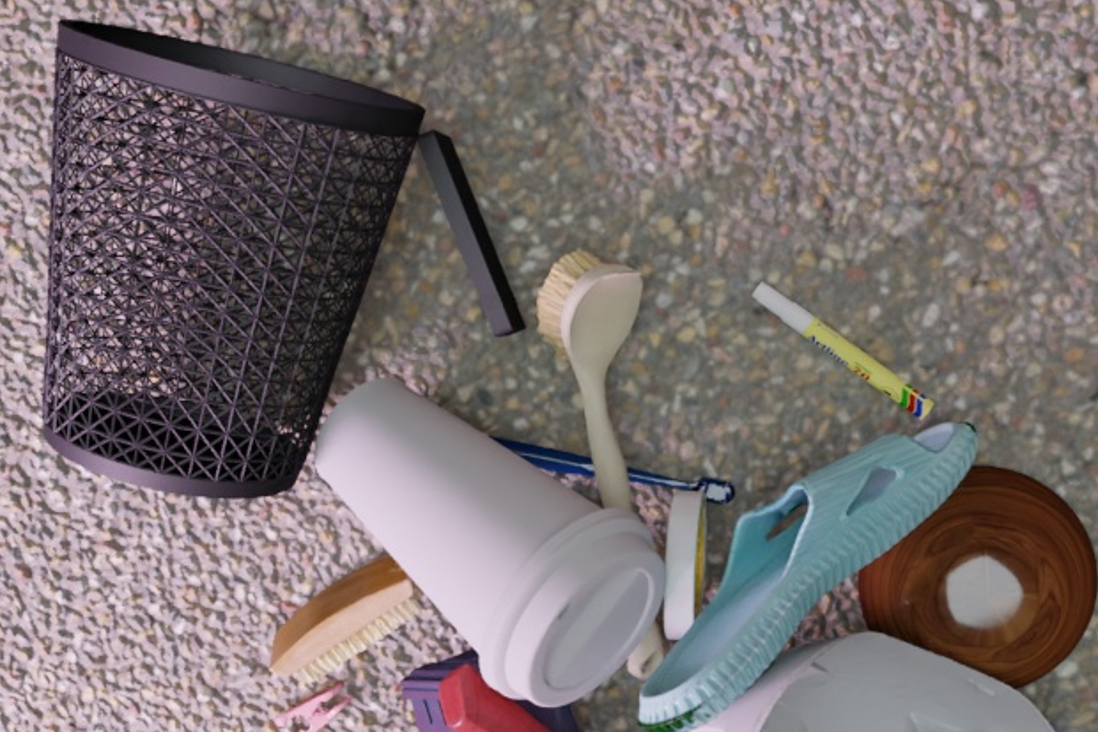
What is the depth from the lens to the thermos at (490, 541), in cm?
99.7
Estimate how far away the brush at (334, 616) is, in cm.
108.7
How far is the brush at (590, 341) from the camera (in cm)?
102.4
